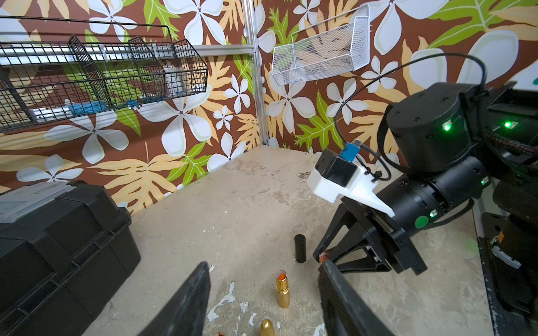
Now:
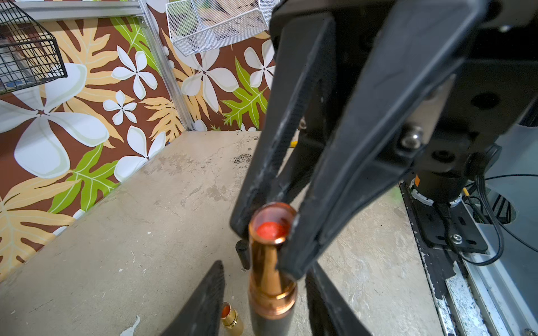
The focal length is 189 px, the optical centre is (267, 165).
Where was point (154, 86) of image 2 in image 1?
[247, 105]
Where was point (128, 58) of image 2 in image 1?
[236, 83]
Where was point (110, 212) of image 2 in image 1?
[201, 191]
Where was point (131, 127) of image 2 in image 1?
[225, 133]
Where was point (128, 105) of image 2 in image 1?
[228, 116]
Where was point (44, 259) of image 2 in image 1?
[158, 209]
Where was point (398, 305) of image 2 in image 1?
out of view
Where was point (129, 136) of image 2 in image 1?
[223, 139]
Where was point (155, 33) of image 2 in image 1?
[258, 66]
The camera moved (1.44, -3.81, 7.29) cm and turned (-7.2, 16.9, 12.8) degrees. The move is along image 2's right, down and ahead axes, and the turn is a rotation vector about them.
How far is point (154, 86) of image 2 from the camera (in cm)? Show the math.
Same point in image 1: (247, 105)
Lens distortion: small, but non-square pixels can throw off triangulation
Depth ≈ 68.6 cm
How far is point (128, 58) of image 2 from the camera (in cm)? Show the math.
Same point in image 1: (236, 83)
Lens distortion: small, but non-square pixels can throw off triangulation
Depth ≈ 59.7 cm
